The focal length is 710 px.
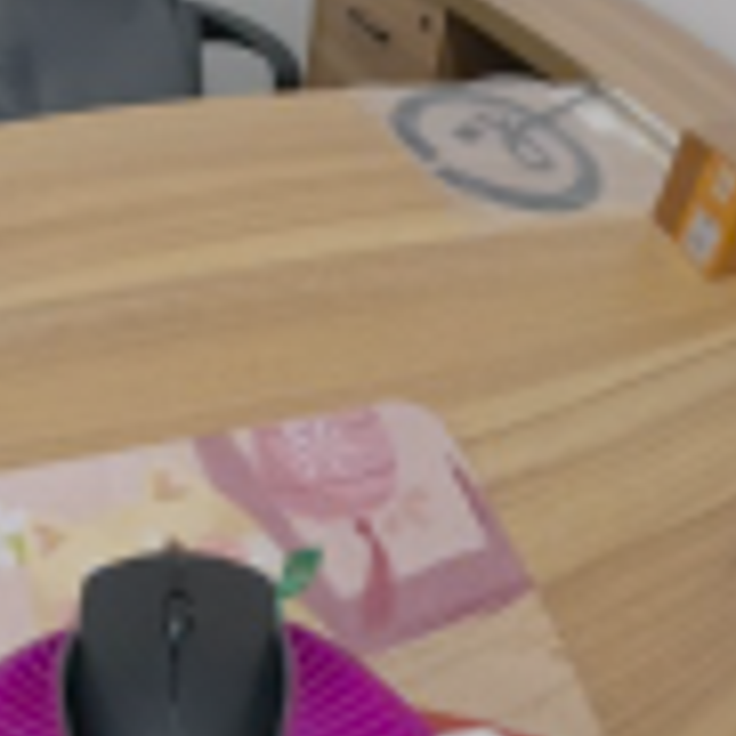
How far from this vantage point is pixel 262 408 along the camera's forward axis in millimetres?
281

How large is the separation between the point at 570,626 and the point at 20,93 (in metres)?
0.884

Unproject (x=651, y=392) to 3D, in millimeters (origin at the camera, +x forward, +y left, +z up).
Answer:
(342, -147, -12)

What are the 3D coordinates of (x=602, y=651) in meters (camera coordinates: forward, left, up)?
(0.239, -0.093, -0.102)

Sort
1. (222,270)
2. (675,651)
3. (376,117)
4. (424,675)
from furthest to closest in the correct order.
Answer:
(376,117), (222,270), (675,651), (424,675)

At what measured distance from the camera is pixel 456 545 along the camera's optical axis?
0.830 feet

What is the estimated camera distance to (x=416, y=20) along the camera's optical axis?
95.1 cm

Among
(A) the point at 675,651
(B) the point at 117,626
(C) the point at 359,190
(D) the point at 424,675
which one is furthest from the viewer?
(C) the point at 359,190

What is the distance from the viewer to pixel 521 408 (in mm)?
313

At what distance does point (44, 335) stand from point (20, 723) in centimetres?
21.8

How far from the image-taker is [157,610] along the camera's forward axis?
0.133 meters

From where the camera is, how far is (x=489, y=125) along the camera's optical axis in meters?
0.512

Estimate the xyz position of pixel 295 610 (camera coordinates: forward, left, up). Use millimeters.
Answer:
(222, 21, -79)

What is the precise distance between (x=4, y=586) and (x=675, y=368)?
1.101 feet

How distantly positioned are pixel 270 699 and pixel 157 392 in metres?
0.175

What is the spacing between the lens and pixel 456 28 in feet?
2.922

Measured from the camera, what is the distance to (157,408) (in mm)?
269

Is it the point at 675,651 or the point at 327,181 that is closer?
the point at 675,651

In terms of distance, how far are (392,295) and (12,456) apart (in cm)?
19.3

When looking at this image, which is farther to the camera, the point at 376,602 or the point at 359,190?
the point at 359,190

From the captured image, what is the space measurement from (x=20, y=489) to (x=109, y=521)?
3.5cm

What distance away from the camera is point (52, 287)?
0.993 ft

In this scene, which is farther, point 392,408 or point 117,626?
point 392,408
